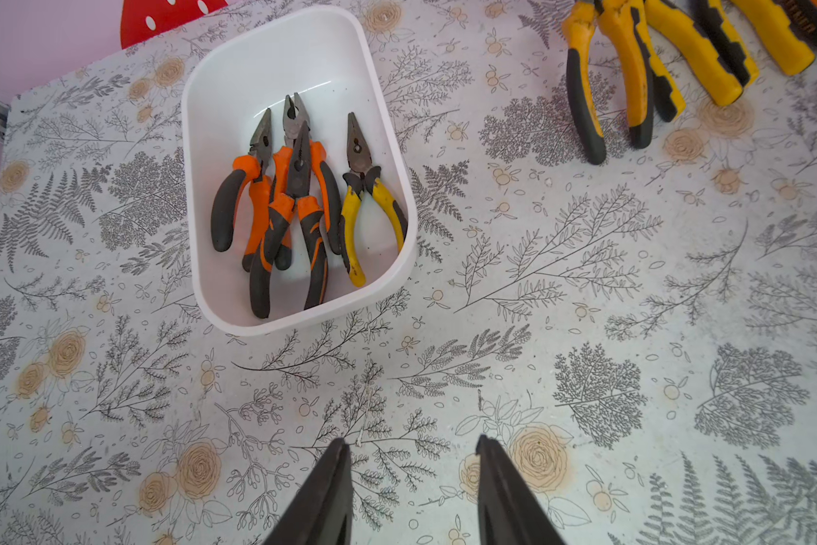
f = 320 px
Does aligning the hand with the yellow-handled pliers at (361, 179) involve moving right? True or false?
false
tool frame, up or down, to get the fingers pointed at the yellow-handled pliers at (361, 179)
up
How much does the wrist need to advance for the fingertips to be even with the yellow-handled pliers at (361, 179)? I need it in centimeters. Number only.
21.9
